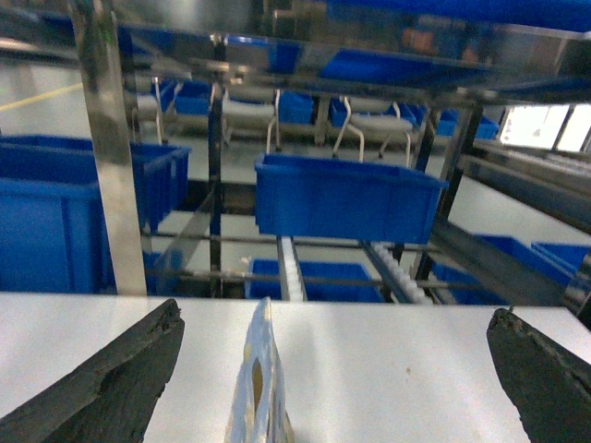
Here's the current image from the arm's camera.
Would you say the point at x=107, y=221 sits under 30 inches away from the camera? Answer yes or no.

Yes

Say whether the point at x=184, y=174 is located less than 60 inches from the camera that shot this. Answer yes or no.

Yes

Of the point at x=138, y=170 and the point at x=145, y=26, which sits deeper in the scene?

The point at x=138, y=170

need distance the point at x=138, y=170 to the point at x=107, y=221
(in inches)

2.8 inches

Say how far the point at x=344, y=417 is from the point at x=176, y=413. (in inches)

6.3 inches

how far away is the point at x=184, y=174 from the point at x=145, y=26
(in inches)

30.2 inches

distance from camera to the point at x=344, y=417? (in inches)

14.1 inches

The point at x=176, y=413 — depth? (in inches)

13.7 inches

